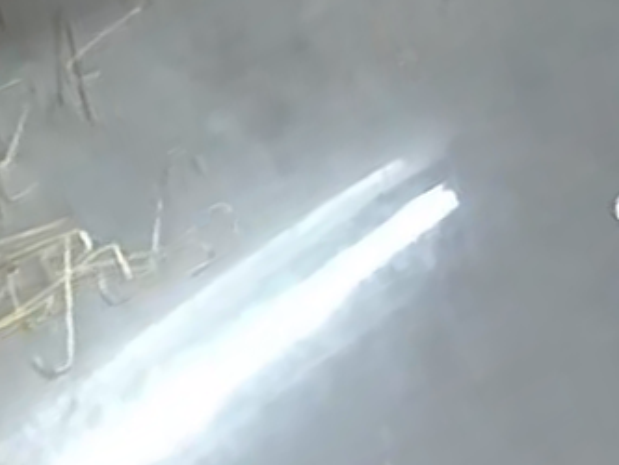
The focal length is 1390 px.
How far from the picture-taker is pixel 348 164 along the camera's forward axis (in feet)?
1.826

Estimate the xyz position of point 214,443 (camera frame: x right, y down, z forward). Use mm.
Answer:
(-32, 71, 463)

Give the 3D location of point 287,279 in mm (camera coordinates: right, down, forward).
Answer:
(-8, 18, 515)

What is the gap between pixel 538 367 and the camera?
1.634ft

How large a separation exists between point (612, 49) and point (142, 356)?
0.886ft

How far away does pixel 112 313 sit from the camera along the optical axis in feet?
1.600

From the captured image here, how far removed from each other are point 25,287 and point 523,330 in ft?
0.593

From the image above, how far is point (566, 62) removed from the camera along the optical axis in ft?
2.026

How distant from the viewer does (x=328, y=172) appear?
0.552m

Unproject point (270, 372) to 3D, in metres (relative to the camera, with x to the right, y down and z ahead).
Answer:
(-0.014, 0.049, 0.485)

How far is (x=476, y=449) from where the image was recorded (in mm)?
475

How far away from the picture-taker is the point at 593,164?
1.918 feet

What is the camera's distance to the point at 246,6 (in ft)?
2.021

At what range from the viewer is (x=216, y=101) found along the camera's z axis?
573mm
